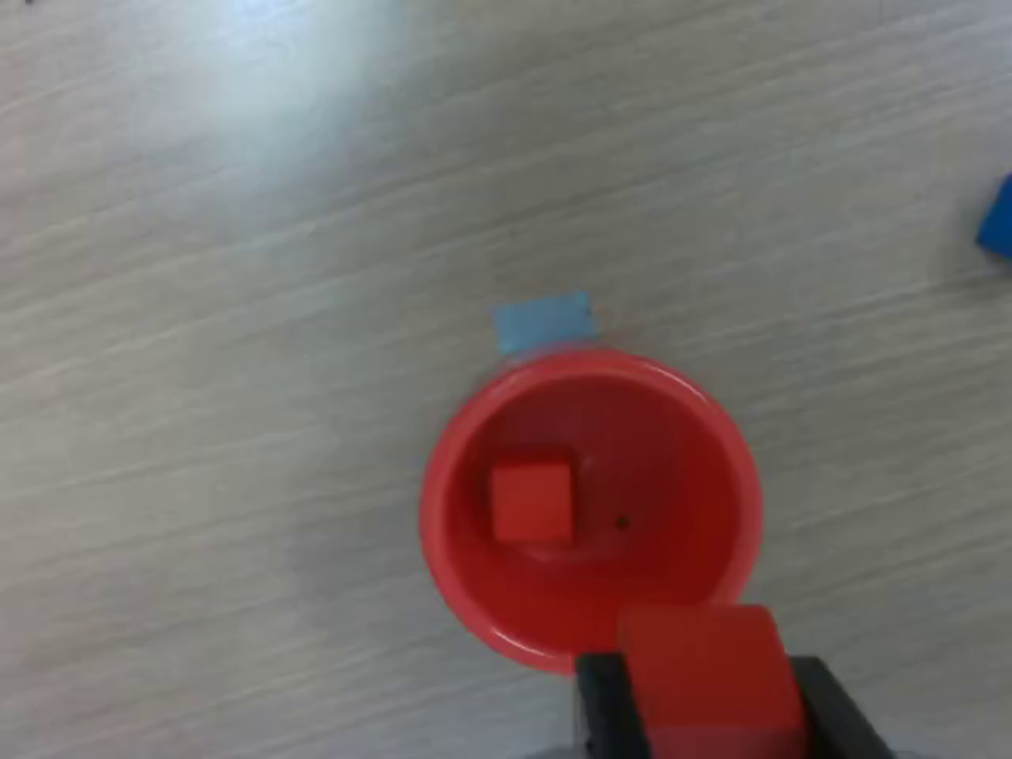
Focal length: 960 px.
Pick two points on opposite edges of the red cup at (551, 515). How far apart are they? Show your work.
Physical size ≈ 9.3 cm
Opposite edges: (431, 568), (739, 434)
Size in the image = √((739 - 431)² + (568 - 434)²) = 336 px
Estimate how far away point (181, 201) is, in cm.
32.2
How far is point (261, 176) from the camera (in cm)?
32.1
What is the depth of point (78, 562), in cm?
34.7
